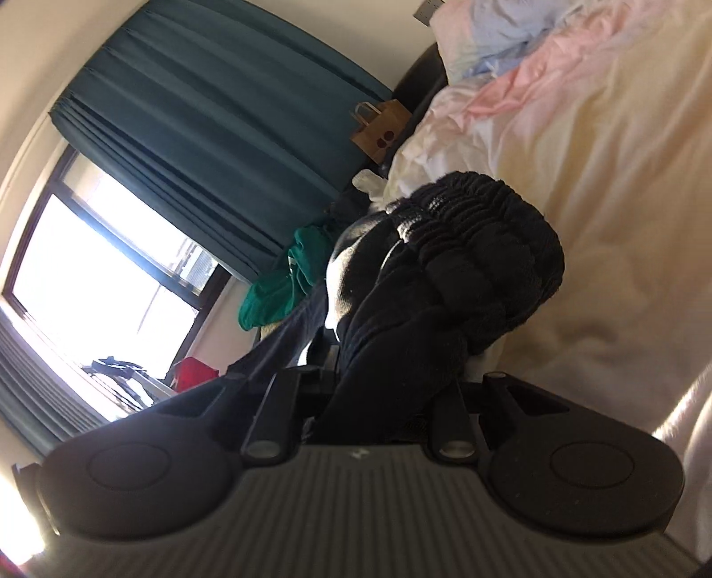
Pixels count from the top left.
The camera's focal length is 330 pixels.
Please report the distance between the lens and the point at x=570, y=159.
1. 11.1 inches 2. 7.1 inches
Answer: 2.
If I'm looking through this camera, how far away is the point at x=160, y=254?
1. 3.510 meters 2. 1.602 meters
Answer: 2.
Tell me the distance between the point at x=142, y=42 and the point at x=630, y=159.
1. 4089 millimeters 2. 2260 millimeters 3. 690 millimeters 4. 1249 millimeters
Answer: 2.
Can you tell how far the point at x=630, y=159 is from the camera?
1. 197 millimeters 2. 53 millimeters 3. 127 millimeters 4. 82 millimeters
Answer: 3.
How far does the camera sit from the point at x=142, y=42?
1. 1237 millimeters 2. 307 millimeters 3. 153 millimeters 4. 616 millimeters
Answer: 1.
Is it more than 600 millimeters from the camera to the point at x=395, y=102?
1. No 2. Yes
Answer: 2.
